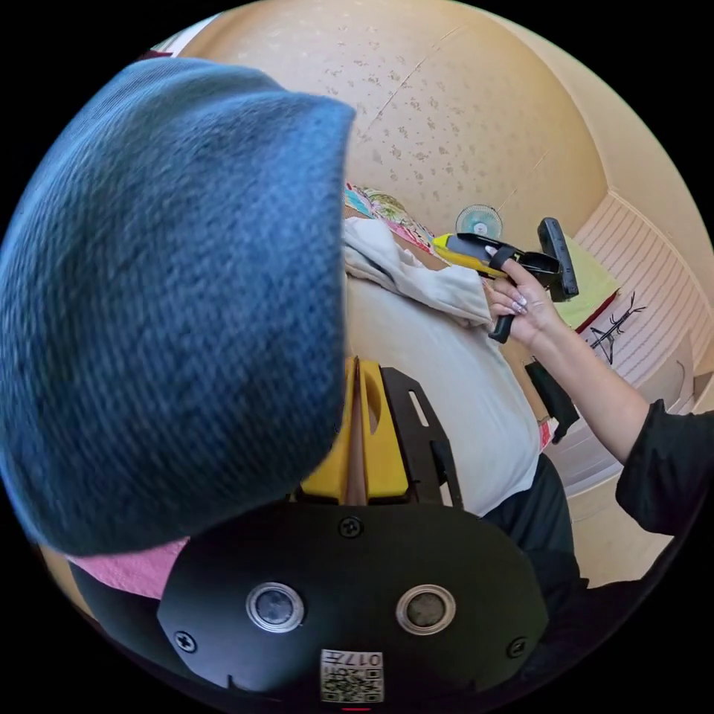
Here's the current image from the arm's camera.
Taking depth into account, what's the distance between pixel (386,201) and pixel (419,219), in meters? Roughly 0.61 meters.
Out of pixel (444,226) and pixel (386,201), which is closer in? Pixel (386,201).
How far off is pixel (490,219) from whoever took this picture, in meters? Roughly 1.47 meters.
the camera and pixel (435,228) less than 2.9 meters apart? Yep.
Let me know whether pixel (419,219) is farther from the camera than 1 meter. Yep.
